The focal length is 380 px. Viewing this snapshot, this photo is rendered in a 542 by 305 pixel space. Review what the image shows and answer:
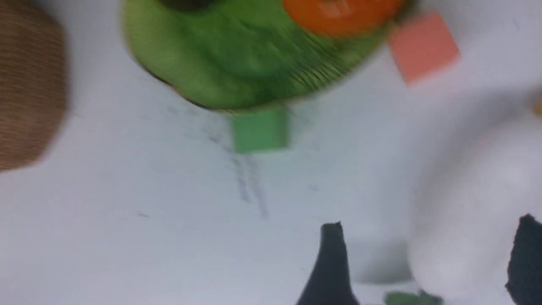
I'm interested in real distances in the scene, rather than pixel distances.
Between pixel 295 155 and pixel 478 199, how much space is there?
0.455 feet

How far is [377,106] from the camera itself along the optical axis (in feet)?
0.966

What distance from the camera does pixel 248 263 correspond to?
0.332 m

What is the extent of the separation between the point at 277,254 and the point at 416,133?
0.148 metres

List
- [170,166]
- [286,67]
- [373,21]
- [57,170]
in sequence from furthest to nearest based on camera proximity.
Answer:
1. [57,170]
2. [170,166]
3. [286,67]
4. [373,21]

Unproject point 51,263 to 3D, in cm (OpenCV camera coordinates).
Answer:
(-23.8, 10.8, 40.3)

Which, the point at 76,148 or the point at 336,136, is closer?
the point at 336,136

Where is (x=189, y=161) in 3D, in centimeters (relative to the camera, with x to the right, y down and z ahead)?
(-8.1, 0.2, 34.8)

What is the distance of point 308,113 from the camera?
311 millimetres

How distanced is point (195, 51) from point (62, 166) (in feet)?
0.625

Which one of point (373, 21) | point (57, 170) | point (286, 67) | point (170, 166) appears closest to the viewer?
point (373, 21)

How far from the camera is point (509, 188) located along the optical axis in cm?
22.2

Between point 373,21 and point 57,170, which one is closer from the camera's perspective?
point 373,21

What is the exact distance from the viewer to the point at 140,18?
0.315 meters

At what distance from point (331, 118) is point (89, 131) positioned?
0.240m

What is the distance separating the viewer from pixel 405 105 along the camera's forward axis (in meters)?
0.288

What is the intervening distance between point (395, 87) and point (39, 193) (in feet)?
1.196

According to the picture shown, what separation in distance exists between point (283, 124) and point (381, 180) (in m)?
0.087

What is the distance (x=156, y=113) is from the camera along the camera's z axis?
14.05 inches

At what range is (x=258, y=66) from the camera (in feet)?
1.027

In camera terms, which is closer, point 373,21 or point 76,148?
point 373,21

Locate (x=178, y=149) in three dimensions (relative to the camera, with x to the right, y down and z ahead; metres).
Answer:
(-0.092, -0.009, 0.351)

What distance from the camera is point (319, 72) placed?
0.290 m
